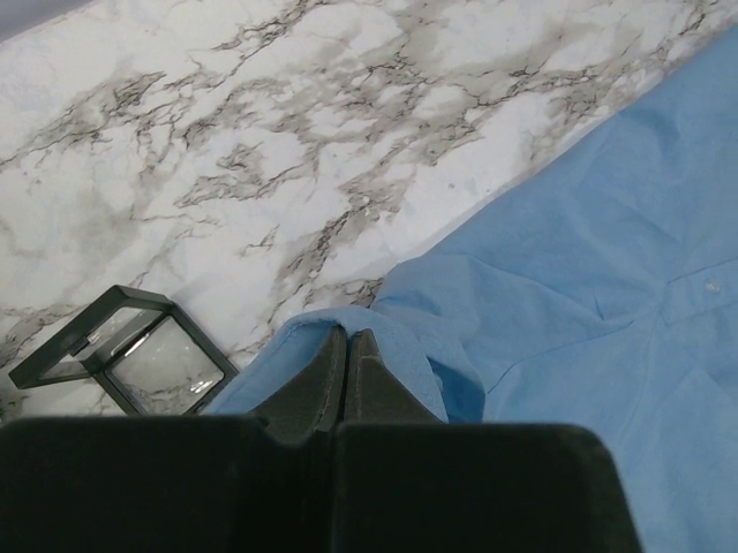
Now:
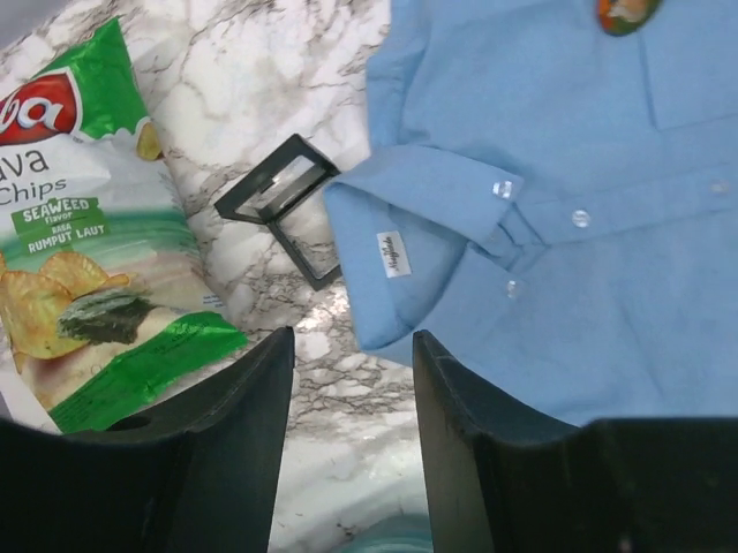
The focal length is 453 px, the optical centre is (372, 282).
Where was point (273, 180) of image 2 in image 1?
[89, 338]
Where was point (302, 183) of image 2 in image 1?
[137, 326]
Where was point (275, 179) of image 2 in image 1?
[91, 337]
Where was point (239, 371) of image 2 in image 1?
on the gripper
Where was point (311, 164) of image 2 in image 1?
[140, 310]
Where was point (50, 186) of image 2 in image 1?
out of view
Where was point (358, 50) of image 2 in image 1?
[195, 181]
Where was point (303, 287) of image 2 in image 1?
hidden
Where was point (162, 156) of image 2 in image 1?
out of view
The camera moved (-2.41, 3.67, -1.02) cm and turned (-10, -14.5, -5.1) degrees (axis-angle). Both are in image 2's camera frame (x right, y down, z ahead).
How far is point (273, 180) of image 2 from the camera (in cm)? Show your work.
In image 1: (89, 338)
Lens distortion: small
With the camera's turn undone = (89, 338) rotated by (10, 14.5, 5.1) degrees = (230, 239)
Shift in y = 239 - 180 = 59 px
Pixels from centre = 239 - 282 = -43 px
Depth = (focal length * move down - pixels from centre * move ahead) / shift = (453 * 3.67 - (-43) * (-1.02)) / 59 = (1662.51 - 43.86) / 59 = 1618.65 / 59 = 27.4 cm
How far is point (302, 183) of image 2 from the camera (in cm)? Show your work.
In image 1: (137, 326)
Lens distortion: small
With the camera's turn undone = (137, 326) rotated by (10, 14.5, 5.1) degrees = (269, 232)
Shift in y = 232 - 183 = 49 px
Pixels from centre = 232 - 282 = -50 px
Depth = (focal length * move down - pixels from centre * move ahead) / shift = (453 * 3.67 - (-50) * (-1.02)) / 49 = (1662.51 - 51) / 49 = 1611.51 / 49 = 32.9 cm
